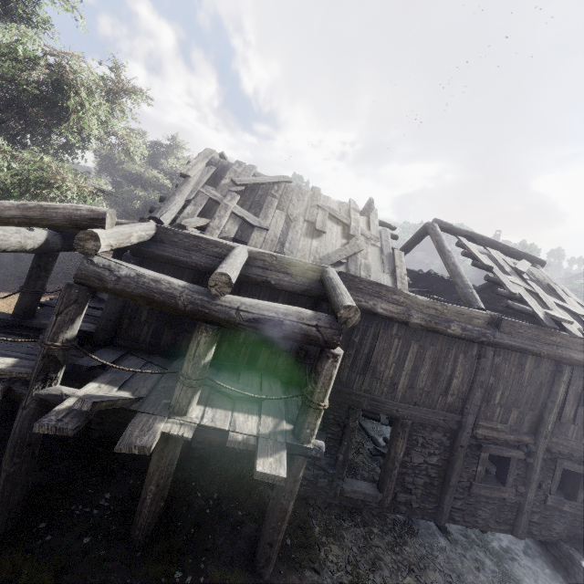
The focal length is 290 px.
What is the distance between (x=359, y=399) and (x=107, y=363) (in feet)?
19.2

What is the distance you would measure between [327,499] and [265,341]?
4.71 meters

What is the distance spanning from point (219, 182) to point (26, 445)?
26.4ft

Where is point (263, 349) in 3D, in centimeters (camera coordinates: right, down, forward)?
(-72, 144, 736)

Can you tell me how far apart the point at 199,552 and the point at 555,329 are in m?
10.0

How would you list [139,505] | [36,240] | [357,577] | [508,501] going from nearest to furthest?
[139,505]
[36,240]
[357,577]
[508,501]

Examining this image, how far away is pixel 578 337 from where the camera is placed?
806 cm

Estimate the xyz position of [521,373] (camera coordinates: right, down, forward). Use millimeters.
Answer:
(6367, 2266, 8102)

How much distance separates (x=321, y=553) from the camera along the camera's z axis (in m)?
7.04

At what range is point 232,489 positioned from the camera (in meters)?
6.68

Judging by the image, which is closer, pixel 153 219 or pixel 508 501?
pixel 153 219

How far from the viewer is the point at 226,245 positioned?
7098 millimetres

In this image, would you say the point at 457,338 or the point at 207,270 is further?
the point at 457,338

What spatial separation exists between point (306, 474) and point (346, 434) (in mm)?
1502

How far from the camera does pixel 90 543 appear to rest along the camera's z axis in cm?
512

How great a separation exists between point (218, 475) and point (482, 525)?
7.82 m

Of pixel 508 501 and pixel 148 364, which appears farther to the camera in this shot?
pixel 508 501

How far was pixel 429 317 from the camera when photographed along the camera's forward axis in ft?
25.2

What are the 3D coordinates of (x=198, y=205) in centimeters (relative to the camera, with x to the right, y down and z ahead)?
(-272, -250, 848)

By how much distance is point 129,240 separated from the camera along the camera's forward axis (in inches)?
222

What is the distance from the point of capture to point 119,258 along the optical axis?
11164mm

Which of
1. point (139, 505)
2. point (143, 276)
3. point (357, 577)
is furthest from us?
point (357, 577)

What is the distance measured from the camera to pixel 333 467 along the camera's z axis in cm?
786
